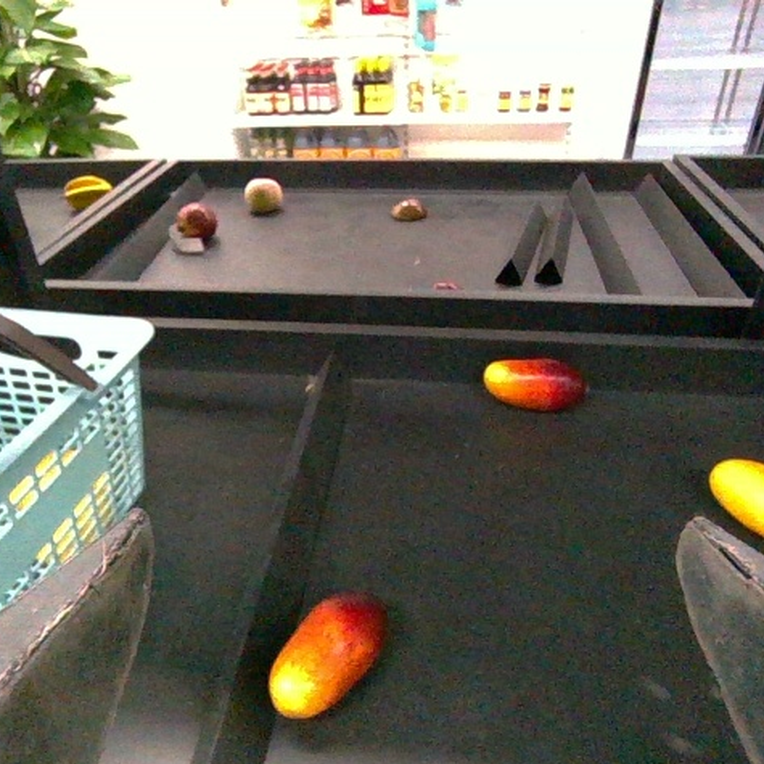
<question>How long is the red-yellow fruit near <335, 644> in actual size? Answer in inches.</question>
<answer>4.6 inches</answer>
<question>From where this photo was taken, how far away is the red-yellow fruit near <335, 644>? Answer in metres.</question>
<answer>0.497 metres</answer>
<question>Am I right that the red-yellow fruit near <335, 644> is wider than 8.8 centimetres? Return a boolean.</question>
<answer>false</answer>
